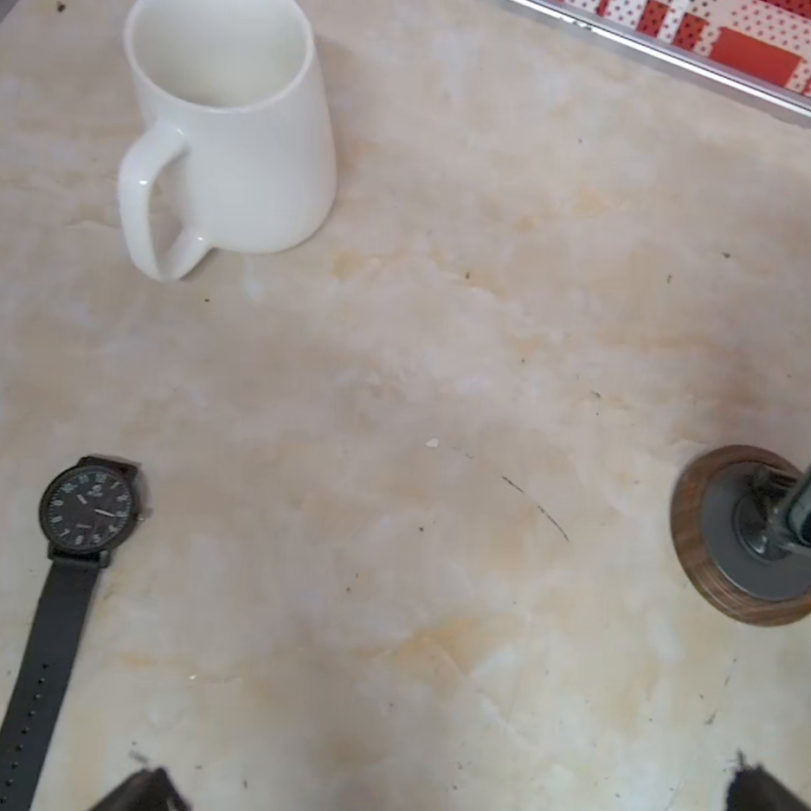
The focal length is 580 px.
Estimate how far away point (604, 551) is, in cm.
30.7
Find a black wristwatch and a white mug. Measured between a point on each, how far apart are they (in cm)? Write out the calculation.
Black wristwatch: pixel (92, 498), depth: about 26.8 cm
White mug: pixel (236, 152), depth: about 26.1 cm
Gap in the image plane: about 16.1 cm
Depth gap = 26.8 - 26.1 = 0.7 cm
Straight-line distance = sqrt(gap in the image plane^2 + depth gap^2) = sqrt(16.1^2 + 0.7^2) = 16.1 cm
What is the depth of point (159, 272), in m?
0.28
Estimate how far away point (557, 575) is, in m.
0.30
